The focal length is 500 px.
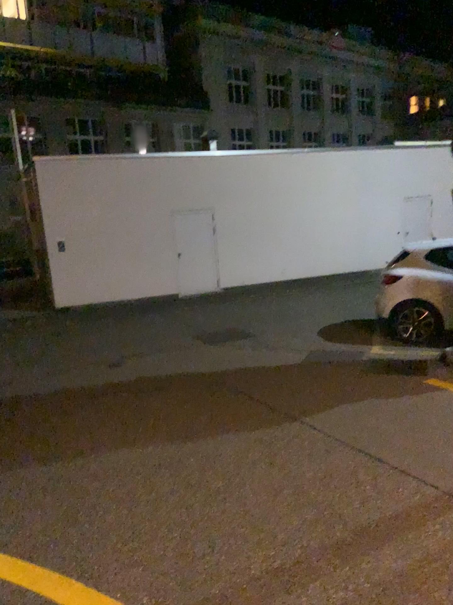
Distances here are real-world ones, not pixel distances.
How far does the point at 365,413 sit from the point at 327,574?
6.84 feet

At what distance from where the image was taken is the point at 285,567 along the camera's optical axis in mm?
2662

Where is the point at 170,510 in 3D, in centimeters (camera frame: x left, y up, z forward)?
(36, -138, 325)

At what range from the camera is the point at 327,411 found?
464cm

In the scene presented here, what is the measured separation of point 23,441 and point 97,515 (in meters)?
1.57

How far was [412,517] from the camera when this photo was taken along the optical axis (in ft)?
9.71

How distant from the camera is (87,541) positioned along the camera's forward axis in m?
3.02

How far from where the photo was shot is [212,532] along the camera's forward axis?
9.83 ft

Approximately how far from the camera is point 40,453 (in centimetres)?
424

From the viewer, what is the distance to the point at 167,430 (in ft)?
15.0

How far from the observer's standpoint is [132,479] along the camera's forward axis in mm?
3689

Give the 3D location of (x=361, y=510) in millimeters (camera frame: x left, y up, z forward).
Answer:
(-827, -1307, 3074)

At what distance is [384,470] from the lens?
3.52m

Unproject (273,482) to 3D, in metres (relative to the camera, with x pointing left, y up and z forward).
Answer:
(-0.33, -1.29, 3.49)
